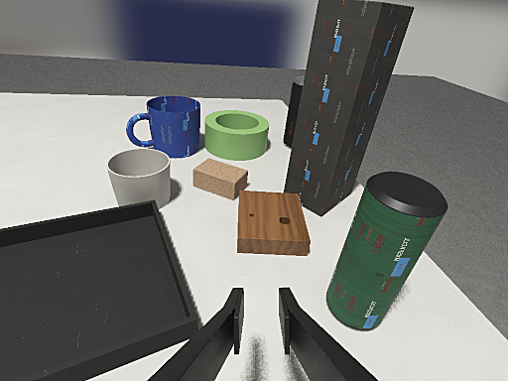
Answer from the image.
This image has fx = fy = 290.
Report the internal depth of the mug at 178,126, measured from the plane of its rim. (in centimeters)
7.4

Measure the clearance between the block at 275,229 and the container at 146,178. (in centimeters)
8.9

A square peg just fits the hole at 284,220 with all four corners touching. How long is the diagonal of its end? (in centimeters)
1.3

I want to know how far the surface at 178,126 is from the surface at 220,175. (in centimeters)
11.8

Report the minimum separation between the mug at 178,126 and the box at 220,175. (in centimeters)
6.3

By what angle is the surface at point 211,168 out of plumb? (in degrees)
90

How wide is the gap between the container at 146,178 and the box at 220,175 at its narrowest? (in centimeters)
3.3

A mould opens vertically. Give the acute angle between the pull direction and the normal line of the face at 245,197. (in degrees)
0

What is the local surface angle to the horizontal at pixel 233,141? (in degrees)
90

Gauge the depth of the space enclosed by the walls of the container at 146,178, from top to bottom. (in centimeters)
5.0

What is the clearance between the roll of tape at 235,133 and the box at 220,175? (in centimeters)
5.8

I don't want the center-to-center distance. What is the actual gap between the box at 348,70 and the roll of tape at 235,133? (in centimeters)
10.1

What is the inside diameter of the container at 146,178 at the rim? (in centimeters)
6.8

